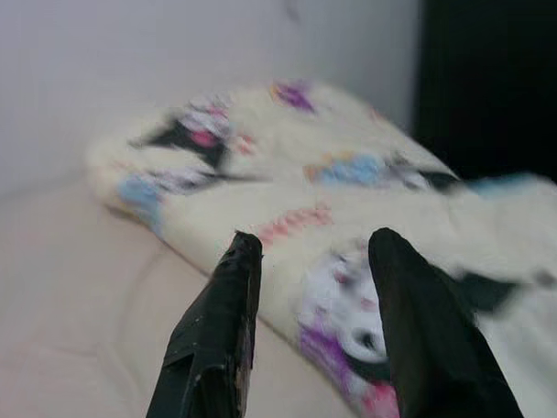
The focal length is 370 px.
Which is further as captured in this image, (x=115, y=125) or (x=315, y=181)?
(x=115, y=125)

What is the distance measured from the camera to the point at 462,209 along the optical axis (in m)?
0.476

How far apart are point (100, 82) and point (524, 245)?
0.842 m

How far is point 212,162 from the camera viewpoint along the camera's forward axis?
0.777 m

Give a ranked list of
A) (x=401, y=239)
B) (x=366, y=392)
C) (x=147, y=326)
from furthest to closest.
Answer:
(x=147, y=326) → (x=366, y=392) → (x=401, y=239)

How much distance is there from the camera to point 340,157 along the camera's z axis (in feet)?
2.401

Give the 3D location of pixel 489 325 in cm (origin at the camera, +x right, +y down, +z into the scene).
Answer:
(19.0, 10.5, 33.8)

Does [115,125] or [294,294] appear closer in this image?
[294,294]

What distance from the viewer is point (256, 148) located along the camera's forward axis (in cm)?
79.9

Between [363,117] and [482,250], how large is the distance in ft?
1.565

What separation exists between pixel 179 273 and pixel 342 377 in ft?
1.112

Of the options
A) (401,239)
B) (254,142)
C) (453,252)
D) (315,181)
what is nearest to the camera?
(401,239)

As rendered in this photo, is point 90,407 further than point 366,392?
Yes

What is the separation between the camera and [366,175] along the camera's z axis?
67.0cm

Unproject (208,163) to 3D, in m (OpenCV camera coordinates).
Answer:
(-0.143, -0.093, 0.775)

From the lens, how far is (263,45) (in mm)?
908

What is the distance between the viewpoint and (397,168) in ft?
2.201

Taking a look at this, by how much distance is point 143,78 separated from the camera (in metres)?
0.852

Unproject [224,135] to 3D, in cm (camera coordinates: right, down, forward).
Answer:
(-11.5, -15.9, 81.5)

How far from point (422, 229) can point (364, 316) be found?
0.495 feet

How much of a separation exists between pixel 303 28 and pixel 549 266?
2.522 ft

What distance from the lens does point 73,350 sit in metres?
0.528

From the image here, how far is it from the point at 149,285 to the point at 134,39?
544 mm
